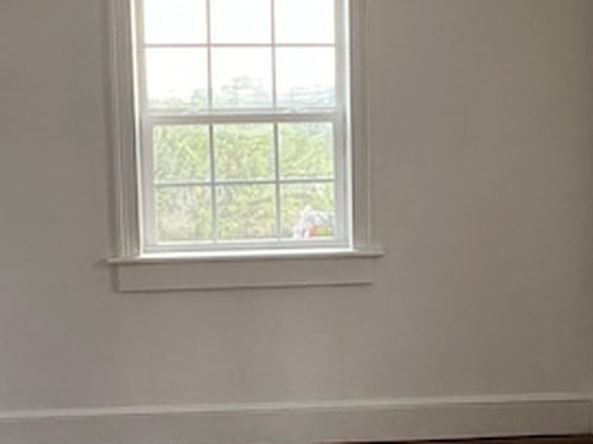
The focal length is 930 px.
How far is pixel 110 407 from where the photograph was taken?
3746 mm

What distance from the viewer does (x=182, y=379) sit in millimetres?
3749

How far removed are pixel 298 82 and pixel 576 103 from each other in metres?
1.13

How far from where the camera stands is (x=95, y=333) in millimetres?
3710

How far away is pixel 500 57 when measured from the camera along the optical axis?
12.0 ft

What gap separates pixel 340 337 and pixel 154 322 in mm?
741

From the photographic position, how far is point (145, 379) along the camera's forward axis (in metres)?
3.75

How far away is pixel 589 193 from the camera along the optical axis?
374 cm

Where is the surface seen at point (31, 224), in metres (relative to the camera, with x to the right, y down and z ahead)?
(-1.01, 0.01, 3.64)

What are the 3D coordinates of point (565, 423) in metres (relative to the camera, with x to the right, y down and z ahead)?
(1.12, 0.84, 3.81)

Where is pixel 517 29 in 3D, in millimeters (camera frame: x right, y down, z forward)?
(882, -768, 3644)

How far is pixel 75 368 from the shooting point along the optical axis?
12.2ft

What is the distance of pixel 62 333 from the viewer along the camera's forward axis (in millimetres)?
3703

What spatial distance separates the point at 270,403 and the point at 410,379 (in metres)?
0.58

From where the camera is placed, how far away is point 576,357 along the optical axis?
3805 millimetres

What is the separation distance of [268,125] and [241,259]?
54 cm

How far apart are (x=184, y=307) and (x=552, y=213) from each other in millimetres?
1530

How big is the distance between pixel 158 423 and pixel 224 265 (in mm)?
684
